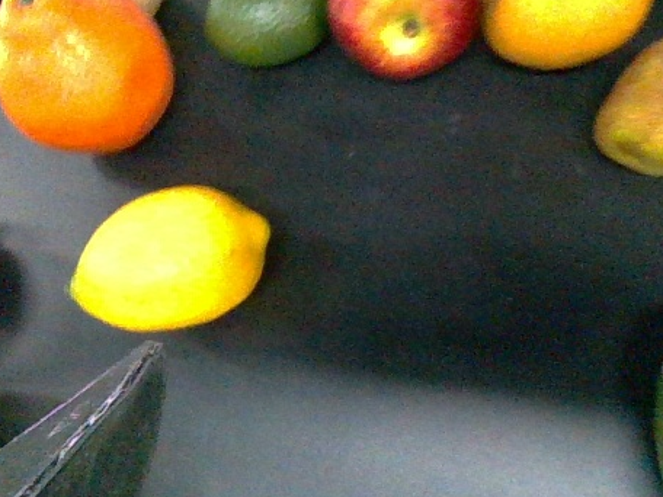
Moving the lemon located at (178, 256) which way, left or right, would make it more off-centre in the picture?
left

With the camera turning leftward, would whatever is at the centre of the current view leave the shot earlier or later than the lemon?
earlier

Scanning the photo from top to bottom, which of the lemon or the orange located at (80, 61) would you reach last?
the lemon

